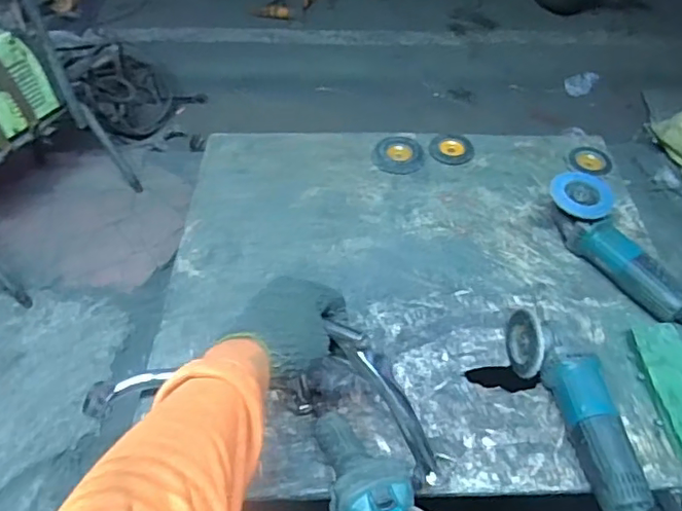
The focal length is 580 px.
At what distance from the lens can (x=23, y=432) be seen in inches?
44.14

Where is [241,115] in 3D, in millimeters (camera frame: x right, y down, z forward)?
(-325, -459, 1894)

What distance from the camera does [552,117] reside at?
194.9cm

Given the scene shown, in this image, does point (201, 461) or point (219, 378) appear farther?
point (219, 378)

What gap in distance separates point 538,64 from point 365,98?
0.651m

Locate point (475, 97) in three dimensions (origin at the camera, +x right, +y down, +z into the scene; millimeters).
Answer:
(469, -551, 1954)

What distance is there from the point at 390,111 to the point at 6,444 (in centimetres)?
143.5

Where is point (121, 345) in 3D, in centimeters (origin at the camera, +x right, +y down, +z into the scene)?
(-44.4, 18.3, 122.4)

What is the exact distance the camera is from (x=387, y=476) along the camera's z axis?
22.30 inches

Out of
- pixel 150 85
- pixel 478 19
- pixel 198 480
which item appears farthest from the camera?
pixel 478 19

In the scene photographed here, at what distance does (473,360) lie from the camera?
80.2cm

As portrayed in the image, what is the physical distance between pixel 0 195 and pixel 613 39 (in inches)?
82.77

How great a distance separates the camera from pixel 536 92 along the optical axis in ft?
6.532

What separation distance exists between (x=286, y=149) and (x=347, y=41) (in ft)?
3.979

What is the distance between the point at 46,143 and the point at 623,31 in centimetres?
205.9

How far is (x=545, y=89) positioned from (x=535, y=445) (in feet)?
5.269

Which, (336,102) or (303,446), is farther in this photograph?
(336,102)

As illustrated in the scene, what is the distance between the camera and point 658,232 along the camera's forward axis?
4.684ft

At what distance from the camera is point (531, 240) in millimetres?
923

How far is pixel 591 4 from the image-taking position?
216.6 centimetres

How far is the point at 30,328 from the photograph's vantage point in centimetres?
125.2

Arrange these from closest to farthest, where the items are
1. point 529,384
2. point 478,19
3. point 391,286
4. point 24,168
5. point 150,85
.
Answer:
point 529,384, point 391,286, point 24,168, point 150,85, point 478,19

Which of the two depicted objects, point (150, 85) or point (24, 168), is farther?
point (150, 85)
